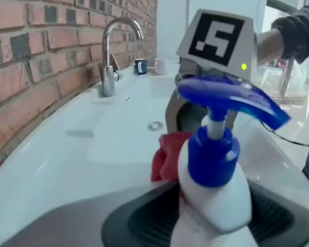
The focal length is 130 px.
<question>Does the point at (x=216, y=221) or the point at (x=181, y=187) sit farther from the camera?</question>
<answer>The point at (x=181, y=187).</answer>
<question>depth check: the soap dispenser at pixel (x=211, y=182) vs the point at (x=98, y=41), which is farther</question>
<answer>The point at (x=98, y=41).</answer>
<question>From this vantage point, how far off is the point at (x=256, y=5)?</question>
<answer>95 cm.</answer>
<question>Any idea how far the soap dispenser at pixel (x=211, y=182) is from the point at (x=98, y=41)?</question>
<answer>60 cm.</answer>
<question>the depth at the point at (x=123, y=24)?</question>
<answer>66 cm.</answer>
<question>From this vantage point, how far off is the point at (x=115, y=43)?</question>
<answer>62 cm.</answer>
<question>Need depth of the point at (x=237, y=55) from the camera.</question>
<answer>10 cm.</answer>
